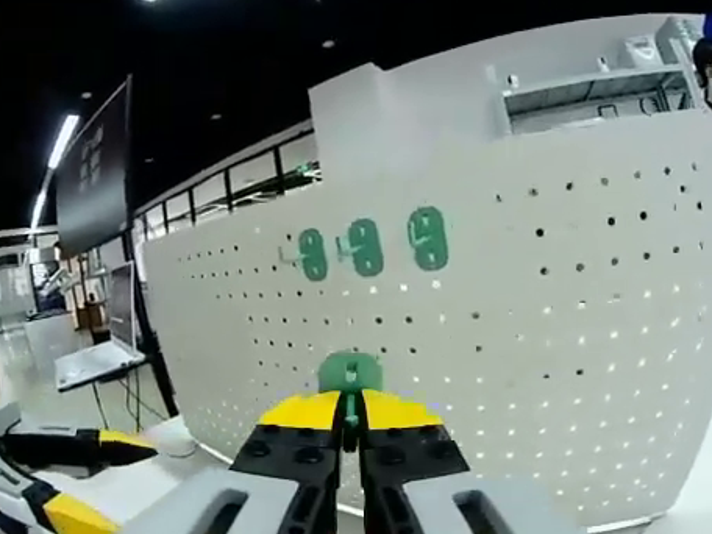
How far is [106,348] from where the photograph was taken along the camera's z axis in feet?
2.543

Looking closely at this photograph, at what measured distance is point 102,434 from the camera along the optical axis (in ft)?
0.576

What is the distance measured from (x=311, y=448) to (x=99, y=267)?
5.208 metres

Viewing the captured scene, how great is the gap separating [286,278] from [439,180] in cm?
16.5

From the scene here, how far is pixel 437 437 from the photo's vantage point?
7.6cm

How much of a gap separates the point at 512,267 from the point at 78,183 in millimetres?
1027

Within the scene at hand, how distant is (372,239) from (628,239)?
19.0 cm

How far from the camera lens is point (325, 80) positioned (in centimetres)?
286.5

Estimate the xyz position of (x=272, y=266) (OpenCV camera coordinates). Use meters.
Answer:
(-0.080, 0.000, 0.311)

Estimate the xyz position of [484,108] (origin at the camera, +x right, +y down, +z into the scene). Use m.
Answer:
(1.069, -1.270, 2.331)

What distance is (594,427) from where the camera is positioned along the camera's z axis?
0.186 meters

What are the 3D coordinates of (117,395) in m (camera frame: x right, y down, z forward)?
(-2.017, 1.171, 2.144)

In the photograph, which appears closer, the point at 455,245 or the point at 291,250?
the point at 455,245

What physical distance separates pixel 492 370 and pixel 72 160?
1140mm

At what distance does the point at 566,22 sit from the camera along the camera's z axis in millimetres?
1804

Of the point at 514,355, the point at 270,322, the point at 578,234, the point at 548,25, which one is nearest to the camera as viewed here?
the point at 578,234

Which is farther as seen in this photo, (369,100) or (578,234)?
(369,100)

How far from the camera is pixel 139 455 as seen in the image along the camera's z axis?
0.608 ft

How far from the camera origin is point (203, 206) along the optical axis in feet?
15.694

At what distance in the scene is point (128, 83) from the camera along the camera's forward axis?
531 mm

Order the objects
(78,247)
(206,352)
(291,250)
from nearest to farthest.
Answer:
(291,250) < (206,352) < (78,247)

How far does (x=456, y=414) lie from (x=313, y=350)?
0.467ft

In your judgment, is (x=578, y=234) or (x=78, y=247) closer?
(x=578, y=234)
